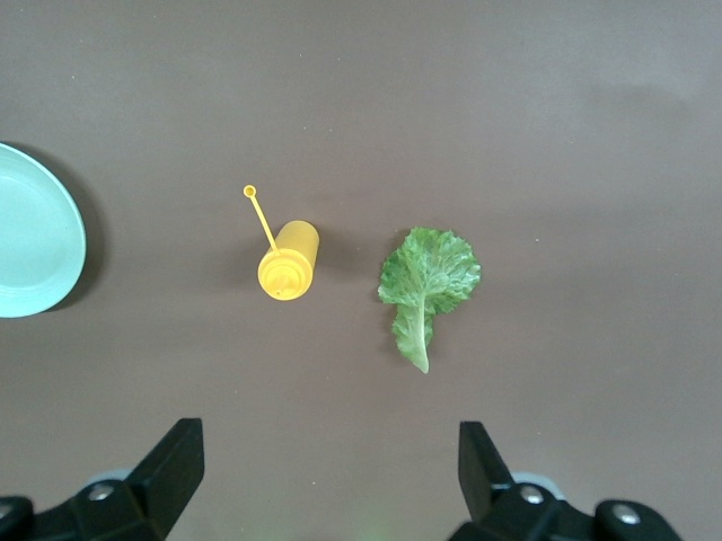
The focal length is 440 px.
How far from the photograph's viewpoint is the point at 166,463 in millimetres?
122

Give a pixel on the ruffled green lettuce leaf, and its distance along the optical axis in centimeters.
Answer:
(426, 282), 51.3 centimeters

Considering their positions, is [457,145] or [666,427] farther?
[666,427]

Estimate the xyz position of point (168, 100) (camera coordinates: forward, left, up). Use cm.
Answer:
(46.3, 20.8, 18.3)

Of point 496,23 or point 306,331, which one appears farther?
point 306,331

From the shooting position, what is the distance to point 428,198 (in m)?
0.508

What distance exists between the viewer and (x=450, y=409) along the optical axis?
1.945 ft

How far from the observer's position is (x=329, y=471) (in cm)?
61.3

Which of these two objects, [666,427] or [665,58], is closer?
[665,58]

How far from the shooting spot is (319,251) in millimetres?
519

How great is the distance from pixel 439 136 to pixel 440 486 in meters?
0.485

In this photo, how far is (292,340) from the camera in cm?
55.1

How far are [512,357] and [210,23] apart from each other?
1.730 ft

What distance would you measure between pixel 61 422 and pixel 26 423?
0.044 m

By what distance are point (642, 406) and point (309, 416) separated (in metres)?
0.464

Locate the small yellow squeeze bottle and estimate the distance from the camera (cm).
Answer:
[288, 259], 36.9 cm

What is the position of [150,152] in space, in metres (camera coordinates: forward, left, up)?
(0.477, 0.235, 0.132)

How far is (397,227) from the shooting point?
51.6cm

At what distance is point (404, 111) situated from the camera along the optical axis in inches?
18.82
